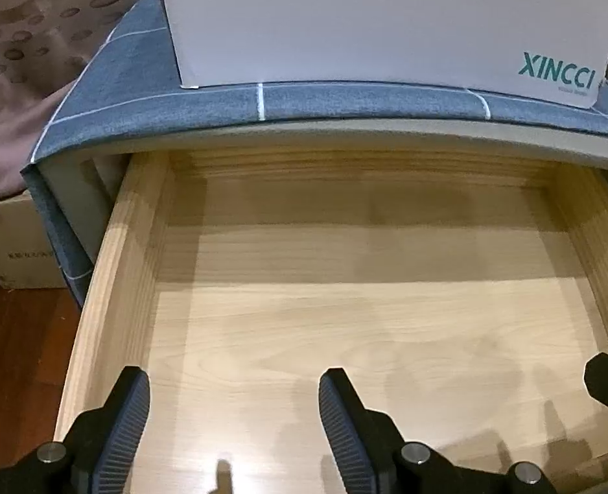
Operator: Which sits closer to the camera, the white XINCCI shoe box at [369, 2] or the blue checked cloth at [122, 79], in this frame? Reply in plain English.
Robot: The white XINCCI shoe box, I think.
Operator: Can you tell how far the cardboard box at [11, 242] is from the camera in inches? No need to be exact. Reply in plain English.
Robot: Looks like 20 inches.
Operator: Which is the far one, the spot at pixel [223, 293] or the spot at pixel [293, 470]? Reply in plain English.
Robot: The spot at pixel [223, 293] is farther.
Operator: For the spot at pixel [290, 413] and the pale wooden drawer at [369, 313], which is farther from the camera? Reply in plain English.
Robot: It's the pale wooden drawer at [369, 313].
